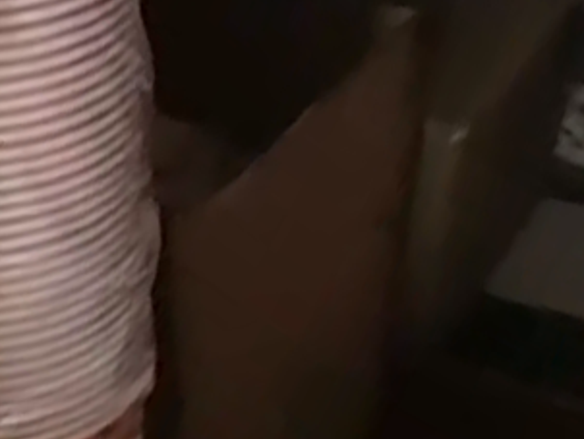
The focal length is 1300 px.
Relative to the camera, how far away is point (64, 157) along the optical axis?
1.948 feet

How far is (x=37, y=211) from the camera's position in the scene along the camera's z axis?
599 mm

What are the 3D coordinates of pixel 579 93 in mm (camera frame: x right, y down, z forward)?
(650, -285, 2905)

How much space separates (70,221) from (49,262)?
22mm

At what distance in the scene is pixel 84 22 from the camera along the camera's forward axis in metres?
0.56

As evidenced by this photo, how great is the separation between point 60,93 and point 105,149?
42 millimetres

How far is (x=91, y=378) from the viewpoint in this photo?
0.65 meters

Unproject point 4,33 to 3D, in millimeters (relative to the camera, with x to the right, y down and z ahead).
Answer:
(-121, -79, 552)

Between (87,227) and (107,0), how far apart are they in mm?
113

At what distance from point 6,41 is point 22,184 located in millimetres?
69

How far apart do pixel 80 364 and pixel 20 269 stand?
63 millimetres

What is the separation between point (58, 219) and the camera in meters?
0.61

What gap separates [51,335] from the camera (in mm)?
636

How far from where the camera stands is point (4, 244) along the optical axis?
0.60 metres

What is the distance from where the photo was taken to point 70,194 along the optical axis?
23.85 inches

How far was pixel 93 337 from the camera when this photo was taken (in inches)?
25.44

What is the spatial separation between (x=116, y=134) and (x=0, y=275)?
0.279 feet

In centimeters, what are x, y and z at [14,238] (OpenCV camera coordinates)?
(-12.7, 0.9, 60.3)
